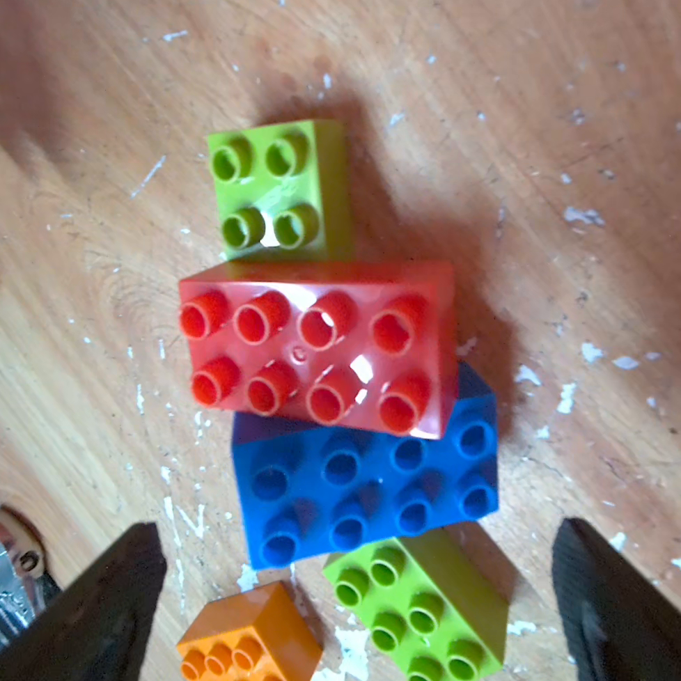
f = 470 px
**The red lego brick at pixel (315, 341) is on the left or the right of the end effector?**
left

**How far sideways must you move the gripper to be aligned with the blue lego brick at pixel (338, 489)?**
left 0.6 cm

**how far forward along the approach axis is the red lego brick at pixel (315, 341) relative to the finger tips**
2.0 cm

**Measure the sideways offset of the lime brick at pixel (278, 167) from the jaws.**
left 2.1 cm

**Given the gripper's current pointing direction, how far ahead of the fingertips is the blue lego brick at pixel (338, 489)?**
1.6 cm

